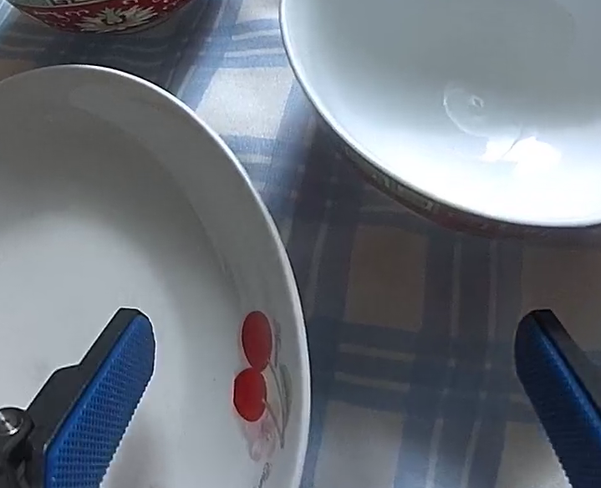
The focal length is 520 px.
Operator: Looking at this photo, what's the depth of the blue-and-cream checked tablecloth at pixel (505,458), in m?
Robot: 0.123 m
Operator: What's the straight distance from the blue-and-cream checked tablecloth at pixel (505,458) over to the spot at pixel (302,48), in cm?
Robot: 11.7 cm
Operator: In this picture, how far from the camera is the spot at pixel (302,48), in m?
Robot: 0.111 m
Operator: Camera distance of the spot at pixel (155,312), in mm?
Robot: 149 mm
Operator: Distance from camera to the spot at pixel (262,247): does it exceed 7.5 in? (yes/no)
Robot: No
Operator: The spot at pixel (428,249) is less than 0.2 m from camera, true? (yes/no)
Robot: Yes
